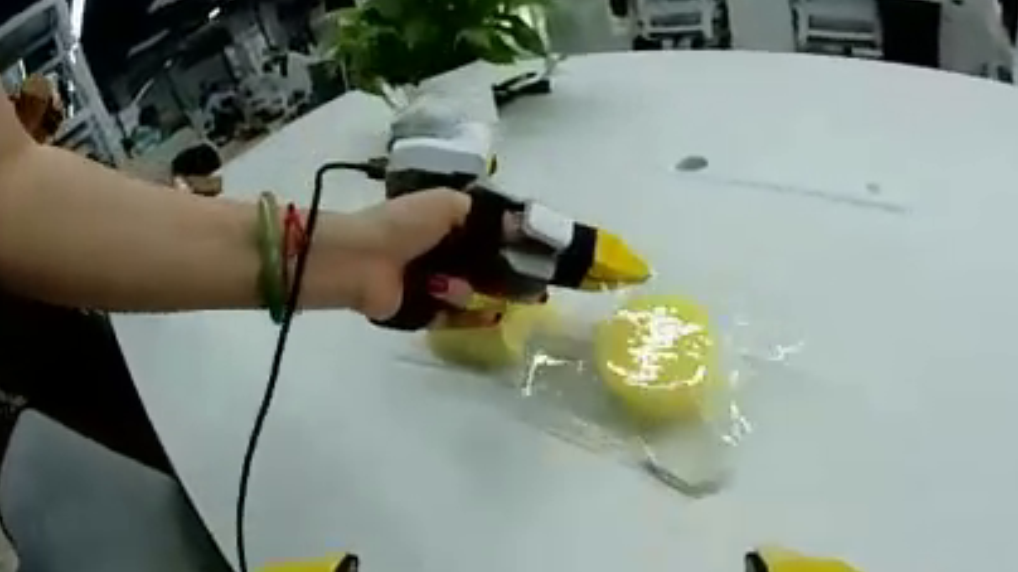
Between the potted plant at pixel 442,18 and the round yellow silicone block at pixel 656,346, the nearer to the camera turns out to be the round yellow silicone block.
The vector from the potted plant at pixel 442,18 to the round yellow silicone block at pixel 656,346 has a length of 66.6 centimetres.
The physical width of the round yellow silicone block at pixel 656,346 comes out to 7.4 centimetres.
